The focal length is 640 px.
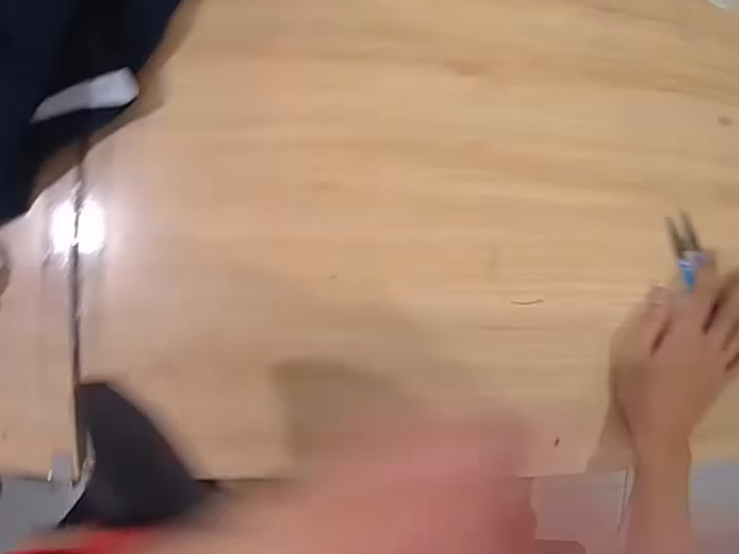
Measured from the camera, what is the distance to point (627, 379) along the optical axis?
1.746ft

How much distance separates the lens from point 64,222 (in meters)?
0.499

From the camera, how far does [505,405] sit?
520mm

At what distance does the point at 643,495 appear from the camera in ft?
1.629

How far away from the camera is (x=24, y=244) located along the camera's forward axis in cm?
49.4

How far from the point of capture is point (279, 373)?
1.668 ft

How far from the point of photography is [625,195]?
1.771 ft

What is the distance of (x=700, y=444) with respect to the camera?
1.862 feet

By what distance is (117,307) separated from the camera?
507mm
